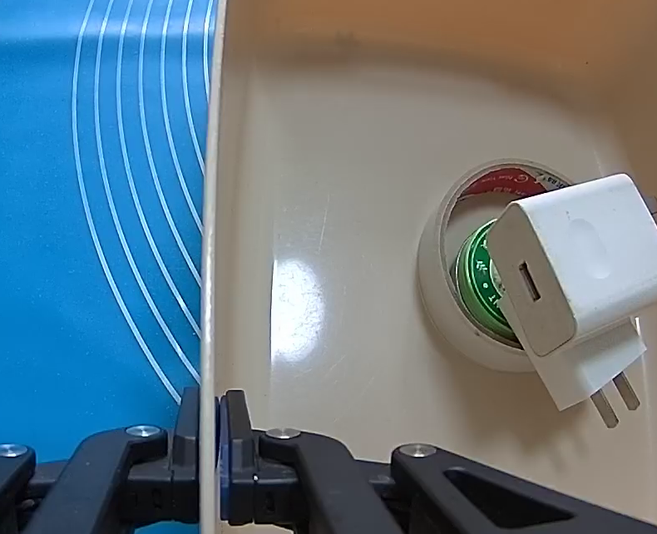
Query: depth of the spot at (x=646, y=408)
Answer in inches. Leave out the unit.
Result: 8.9
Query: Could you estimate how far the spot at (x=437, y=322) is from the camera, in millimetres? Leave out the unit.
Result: 229
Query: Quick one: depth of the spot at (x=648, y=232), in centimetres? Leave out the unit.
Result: 18.2
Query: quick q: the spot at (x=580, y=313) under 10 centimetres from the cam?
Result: Nope.
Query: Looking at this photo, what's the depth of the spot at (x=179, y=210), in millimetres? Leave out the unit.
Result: 233
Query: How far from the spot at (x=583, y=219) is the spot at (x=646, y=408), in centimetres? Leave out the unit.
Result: 10.0
